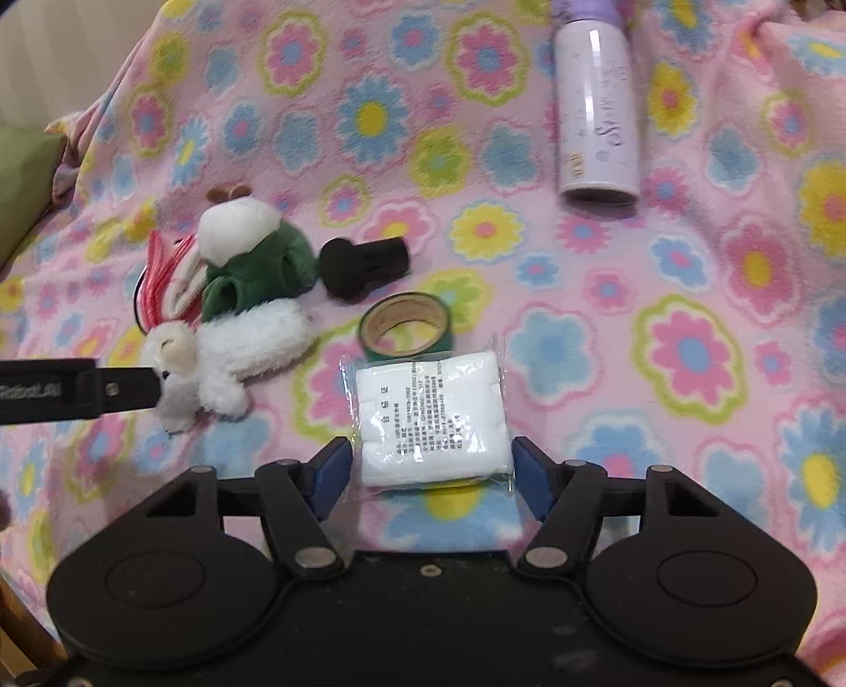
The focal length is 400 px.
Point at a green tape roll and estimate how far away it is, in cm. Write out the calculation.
Position in the image: (405, 328)
Edges: (357, 334), (450, 317)
Size in pixels = √((450 − 357)² + (334 − 317)²) = 95 px
Physical size ≈ 4.8 cm
Depth = focal length × physical size / size in pixels = 400 × 4.8 / 95 = 20.2 cm
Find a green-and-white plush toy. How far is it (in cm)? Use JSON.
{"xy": [254, 254], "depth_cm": 20.9}
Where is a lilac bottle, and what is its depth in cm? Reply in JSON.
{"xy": [598, 106], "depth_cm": 22.5}
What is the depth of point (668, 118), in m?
0.230
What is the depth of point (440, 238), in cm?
27.1
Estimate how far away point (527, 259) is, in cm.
24.5
